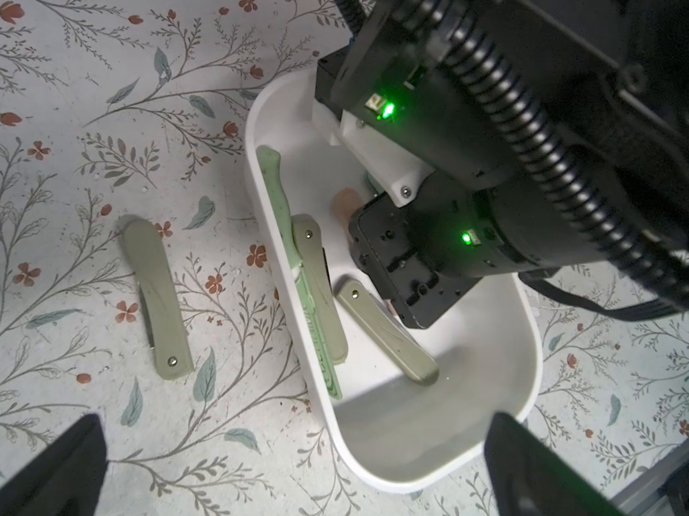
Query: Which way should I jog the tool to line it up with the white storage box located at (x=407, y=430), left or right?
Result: right
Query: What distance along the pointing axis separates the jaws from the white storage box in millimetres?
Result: 115 mm
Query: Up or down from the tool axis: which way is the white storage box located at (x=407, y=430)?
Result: down
